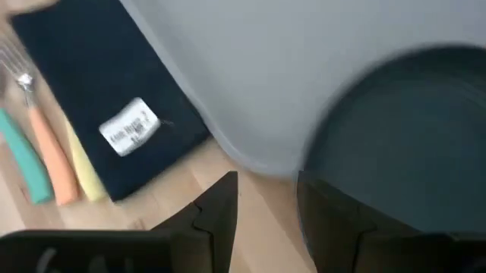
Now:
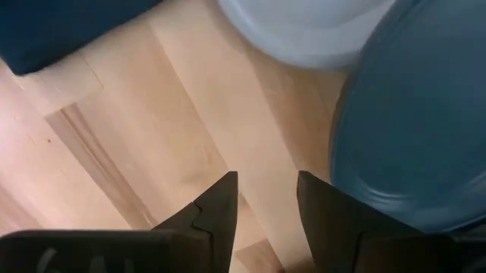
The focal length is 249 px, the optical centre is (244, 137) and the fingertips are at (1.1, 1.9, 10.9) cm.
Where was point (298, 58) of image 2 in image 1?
[281, 171]
